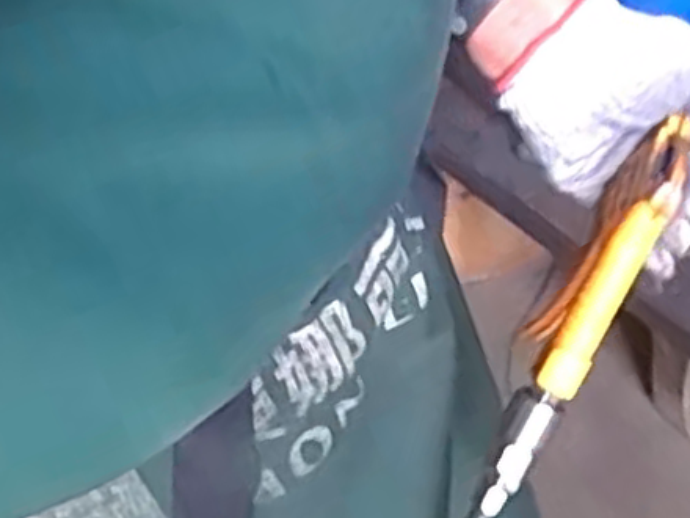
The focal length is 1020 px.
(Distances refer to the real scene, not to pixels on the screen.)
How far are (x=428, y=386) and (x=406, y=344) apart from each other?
0.036 meters

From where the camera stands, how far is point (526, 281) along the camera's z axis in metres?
1.166

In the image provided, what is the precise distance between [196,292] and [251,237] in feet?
0.075

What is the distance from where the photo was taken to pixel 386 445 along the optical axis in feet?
1.754

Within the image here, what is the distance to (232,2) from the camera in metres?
0.256

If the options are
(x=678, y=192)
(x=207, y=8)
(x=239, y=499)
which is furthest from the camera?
(x=678, y=192)

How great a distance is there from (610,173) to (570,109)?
5.4 centimetres

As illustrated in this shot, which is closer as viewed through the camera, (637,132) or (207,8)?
(207,8)

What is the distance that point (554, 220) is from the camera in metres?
1.159

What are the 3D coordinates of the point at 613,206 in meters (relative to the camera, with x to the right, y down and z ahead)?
(0.131, -0.026, 0.490)

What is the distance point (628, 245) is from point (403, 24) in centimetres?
20.7

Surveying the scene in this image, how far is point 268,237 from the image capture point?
29.6 centimetres

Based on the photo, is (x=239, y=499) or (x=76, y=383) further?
(x=239, y=499)

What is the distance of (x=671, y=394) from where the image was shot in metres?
1.319

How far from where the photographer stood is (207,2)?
0.251m

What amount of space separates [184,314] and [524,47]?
0.259 metres

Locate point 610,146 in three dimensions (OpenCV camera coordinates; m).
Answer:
(0.134, -0.056, 0.505)

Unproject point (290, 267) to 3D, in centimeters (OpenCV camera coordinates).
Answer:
(-1.6, 0.3, 31.1)

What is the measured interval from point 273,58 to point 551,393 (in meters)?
0.263

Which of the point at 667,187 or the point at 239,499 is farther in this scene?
the point at 667,187

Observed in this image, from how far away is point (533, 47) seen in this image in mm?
469

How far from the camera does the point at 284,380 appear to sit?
414mm

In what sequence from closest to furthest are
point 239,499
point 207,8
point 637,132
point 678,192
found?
1. point 207,8
2. point 239,499
3. point 678,192
4. point 637,132
